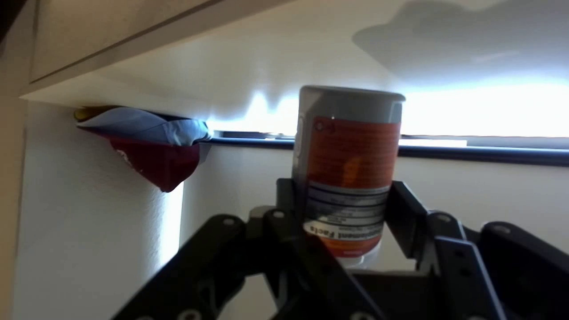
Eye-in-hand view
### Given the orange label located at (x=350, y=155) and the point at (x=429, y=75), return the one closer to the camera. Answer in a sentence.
The orange label located at (x=350, y=155) is closest.

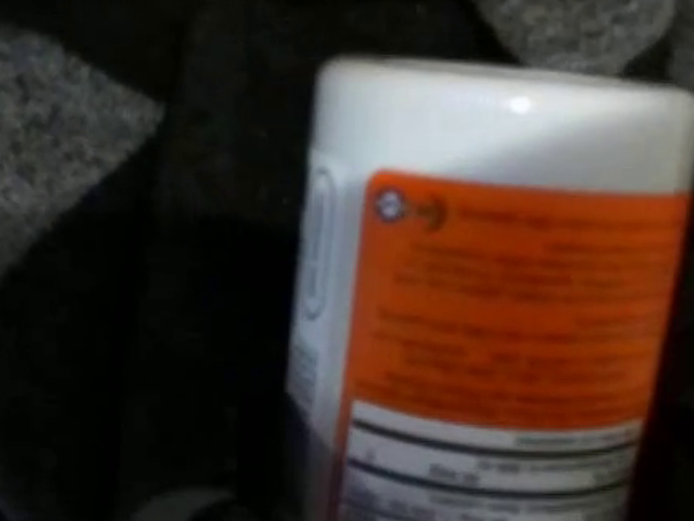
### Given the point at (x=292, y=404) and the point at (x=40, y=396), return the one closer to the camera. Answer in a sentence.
The point at (x=292, y=404) is closest.

